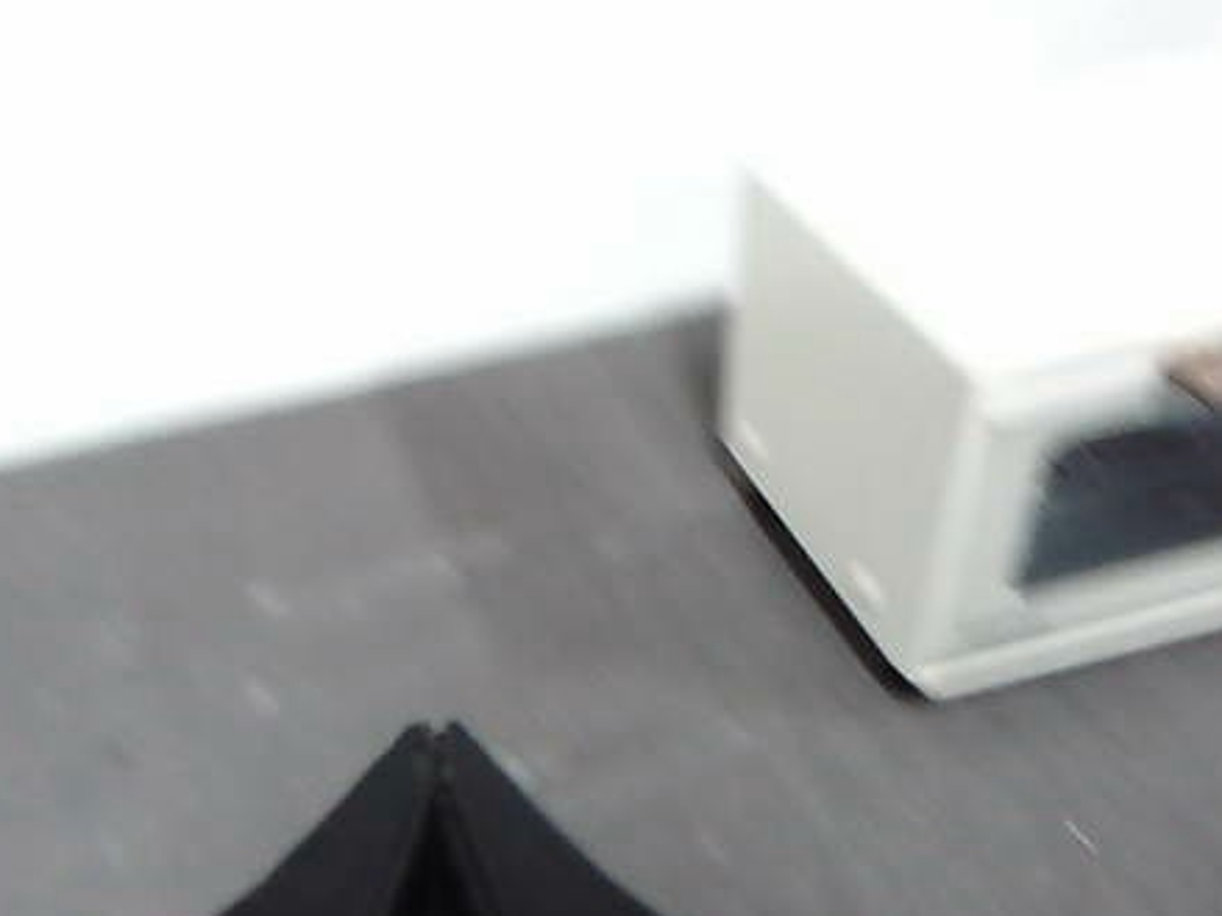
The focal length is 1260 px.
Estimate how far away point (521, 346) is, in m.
0.890
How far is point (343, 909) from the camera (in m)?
0.091
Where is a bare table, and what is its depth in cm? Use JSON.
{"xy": [79, 677], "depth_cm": 67.7}
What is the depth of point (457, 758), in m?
0.122
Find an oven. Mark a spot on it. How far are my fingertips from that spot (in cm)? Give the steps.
Where the fingertips would meet: at (442, 815), depth ≈ 12.3 cm
Oven: at (970, 427), depth ≈ 49.1 cm
Forward = object depth − fingertip depth = 49.1 − 12.3 = 36.8 cm
Right of the fingertips ≈ 20.7 cm
Down from the fingertips ≈ -6.2 cm
Straight-line distance = √(forward² + right² + down²) = √(36.8² + 20.7² + (-6.2)²) = 42.7 cm
